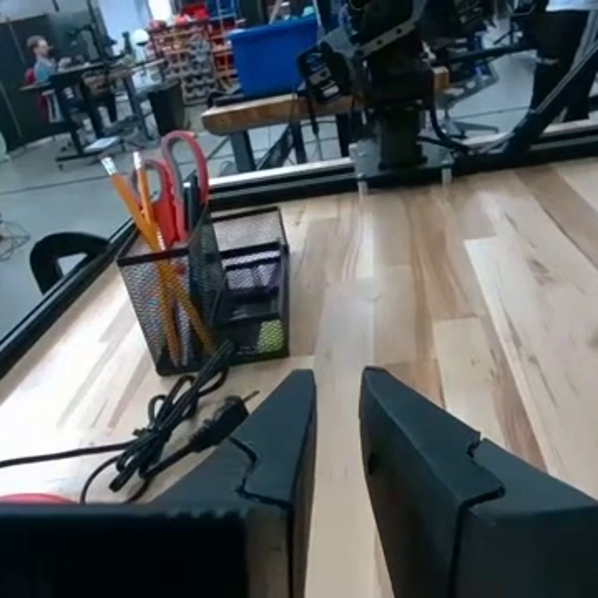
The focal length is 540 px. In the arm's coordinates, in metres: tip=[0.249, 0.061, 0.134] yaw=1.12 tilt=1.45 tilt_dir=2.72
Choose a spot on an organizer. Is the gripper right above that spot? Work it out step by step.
Organizer: pixel (228, 271)
Spot straight below the gripper: below the picture
Gap right in the picture ~ -0.097 m
Gap up in the picture ~ 0.359 m
Picture right, in the arm's axes = (cos(yaw), sin(yaw)) = (cos(1.12), sin(1.12)) = (0.436, 0.900)
Picture up, in the arm's axes = (-sin(yaw), cos(yaw)) = (-0.900, 0.436)
Move = gap right * picture right + gap up * picture up = -0.097 * (0.436, 0.900) + 0.359 * (-0.900, 0.436) = (-0.365, 0.069) m
Goal = tip + move = (0.249, 0.061) + (-0.365, 0.069) = (-0.116, 0.130) m
Length of the move = sqrt((-0.365)**2 + 0.069**2) = 0.371 m
Lined up (within 0.02 m)? 0.371 >= 0.02, so no
